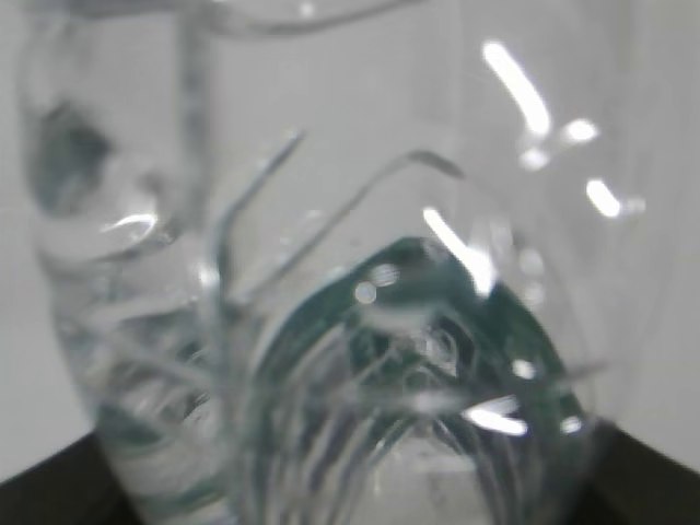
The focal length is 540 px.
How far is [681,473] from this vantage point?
70 mm

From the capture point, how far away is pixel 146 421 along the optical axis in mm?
82

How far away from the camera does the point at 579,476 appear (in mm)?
70

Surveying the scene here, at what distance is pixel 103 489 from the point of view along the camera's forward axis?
6.4 cm

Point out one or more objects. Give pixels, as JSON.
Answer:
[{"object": "bottle", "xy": [329, 329]}]

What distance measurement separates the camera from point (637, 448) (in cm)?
7.6

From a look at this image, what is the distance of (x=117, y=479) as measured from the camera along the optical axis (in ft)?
0.219

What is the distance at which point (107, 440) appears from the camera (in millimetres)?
77
